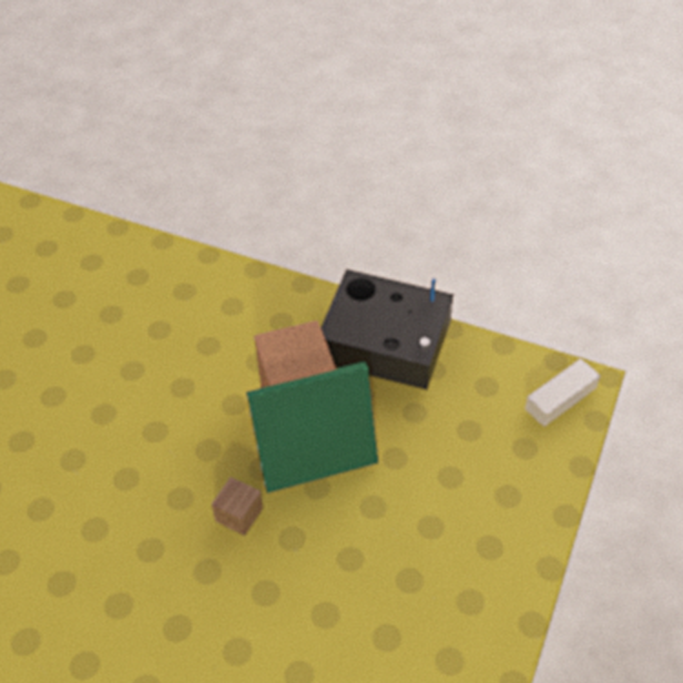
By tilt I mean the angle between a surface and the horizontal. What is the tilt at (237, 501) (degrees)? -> 1 degree
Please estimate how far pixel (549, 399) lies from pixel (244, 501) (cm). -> 30 centimetres
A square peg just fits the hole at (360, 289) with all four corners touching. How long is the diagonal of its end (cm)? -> 3 centimetres
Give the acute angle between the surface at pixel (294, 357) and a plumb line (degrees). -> 90 degrees
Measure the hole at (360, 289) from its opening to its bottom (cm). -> 3 centimetres
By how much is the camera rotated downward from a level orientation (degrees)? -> 52 degrees
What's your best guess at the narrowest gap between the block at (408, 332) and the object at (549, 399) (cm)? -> 10 centimetres
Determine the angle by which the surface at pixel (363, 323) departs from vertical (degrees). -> 90 degrees
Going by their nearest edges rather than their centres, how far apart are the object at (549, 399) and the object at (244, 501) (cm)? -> 27 centimetres
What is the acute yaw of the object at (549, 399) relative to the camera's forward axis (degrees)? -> 53 degrees
